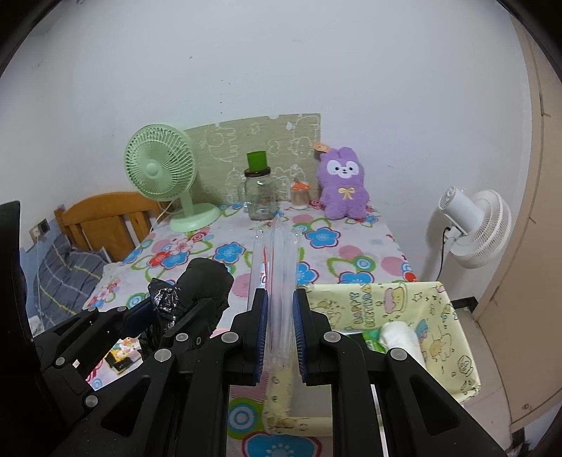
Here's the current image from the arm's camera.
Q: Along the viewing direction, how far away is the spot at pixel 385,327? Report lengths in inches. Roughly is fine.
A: 8 inches
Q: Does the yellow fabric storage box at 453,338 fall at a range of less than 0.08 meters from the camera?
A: nope
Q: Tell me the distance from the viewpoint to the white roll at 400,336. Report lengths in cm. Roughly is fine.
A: 20 centimeters
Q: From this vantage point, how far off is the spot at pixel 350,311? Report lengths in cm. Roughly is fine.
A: 24 centimeters
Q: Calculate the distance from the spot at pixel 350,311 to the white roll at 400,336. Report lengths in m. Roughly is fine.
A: 0.07 meters
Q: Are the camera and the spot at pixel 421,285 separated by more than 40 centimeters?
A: nope
